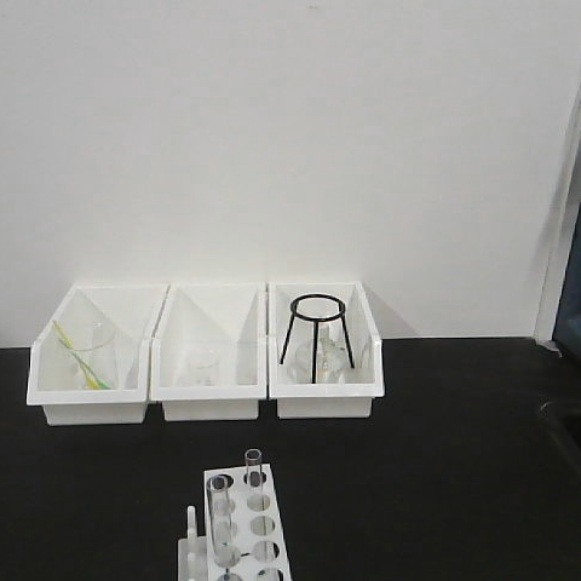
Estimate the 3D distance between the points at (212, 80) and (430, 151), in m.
0.340
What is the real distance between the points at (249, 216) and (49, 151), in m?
0.314
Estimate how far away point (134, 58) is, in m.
0.835
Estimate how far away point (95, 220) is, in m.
0.928
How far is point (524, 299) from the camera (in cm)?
101.9
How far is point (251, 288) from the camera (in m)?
0.974
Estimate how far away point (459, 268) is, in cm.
98.1
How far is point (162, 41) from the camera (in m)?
0.831
